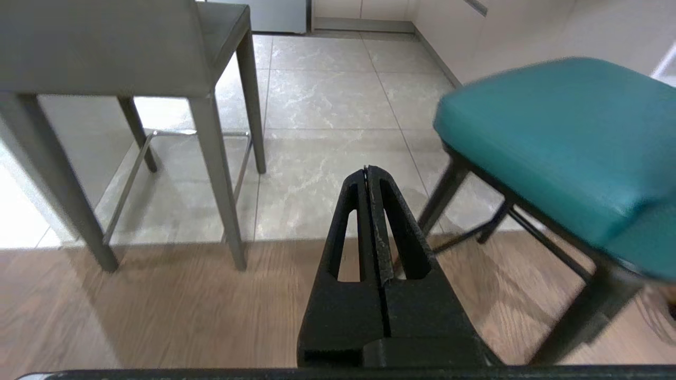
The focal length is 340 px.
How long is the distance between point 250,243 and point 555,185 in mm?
850

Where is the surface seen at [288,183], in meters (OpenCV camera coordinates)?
(-0.189, -0.033, 1.254)

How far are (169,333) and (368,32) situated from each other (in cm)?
229.4

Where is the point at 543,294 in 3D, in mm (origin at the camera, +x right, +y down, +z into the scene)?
(594, 296, 995)

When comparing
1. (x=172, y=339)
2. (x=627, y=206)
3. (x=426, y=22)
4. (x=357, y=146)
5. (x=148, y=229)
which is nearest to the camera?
(x=627, y=206)

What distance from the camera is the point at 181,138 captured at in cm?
139.3

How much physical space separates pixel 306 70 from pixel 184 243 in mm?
1278

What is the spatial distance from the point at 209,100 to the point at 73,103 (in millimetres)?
677

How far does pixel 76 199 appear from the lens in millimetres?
761

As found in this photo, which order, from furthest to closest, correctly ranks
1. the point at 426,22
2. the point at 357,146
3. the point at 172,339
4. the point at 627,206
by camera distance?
1. the point at 426,22
2. the point at 357,146
3. the point at 172,339
4. the point at 627,206

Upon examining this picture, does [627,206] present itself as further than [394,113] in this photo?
No

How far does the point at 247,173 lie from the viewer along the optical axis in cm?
127.5

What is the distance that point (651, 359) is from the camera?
2.859 feet

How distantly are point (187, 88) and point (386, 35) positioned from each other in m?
2.150

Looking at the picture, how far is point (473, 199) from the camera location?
1264 millimetres

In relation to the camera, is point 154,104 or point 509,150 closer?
point 509,150

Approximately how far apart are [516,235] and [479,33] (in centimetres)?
95.1

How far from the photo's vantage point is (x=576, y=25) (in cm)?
100.3

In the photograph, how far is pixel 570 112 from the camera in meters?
0.493

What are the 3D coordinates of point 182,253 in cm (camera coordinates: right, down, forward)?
(-46.4, 17.6, 100.3)

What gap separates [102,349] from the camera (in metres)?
0.797

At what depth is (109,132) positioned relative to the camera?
118.0 cm
